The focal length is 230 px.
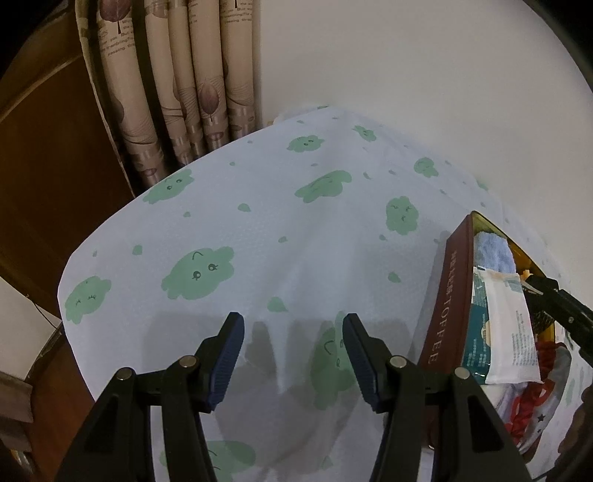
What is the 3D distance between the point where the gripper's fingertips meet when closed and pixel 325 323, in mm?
41

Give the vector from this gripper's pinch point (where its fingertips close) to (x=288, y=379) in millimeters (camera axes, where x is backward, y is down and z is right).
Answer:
(-3, 47, -2)

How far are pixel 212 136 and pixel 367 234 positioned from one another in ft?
1.80

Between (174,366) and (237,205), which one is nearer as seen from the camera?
(174,366)

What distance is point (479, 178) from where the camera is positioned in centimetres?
32.1

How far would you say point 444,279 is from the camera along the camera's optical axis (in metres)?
0.19

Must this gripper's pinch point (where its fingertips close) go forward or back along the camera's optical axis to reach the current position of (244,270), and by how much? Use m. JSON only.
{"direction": "forward", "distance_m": 0.048}

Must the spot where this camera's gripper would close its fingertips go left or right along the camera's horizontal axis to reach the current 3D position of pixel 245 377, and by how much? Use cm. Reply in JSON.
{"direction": "left", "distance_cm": 3.0}

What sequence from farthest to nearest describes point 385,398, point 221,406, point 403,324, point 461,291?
1. point 403,324
2. point 461,291
3. point 221,406
4. point 385,398

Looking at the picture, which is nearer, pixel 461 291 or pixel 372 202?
pixel 461 291

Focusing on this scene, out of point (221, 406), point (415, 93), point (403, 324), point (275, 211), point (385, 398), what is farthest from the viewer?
point (415, 93)

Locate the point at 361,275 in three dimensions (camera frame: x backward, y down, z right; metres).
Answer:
(-0.191, 0.018, 0.061)

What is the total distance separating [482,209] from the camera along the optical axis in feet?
0.90

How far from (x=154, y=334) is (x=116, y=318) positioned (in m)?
0.04

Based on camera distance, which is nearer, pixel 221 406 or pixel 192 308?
pixel 221 406

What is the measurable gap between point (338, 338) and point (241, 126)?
639mm

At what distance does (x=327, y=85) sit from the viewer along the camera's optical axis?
0.41m

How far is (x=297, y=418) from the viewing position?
11.9cm

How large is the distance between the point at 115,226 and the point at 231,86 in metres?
0.51

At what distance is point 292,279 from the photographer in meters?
0.18

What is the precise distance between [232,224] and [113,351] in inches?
6.13

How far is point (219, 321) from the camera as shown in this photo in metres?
0.15

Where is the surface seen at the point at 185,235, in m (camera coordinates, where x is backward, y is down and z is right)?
(-0.192, -0.018, -0.098)

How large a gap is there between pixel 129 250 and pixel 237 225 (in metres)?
0.11

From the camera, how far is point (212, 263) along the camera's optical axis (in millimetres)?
179

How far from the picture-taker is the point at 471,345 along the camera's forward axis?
4.40 inches

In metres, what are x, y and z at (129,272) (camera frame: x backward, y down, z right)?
(-0.164, 0.015, -0.144)
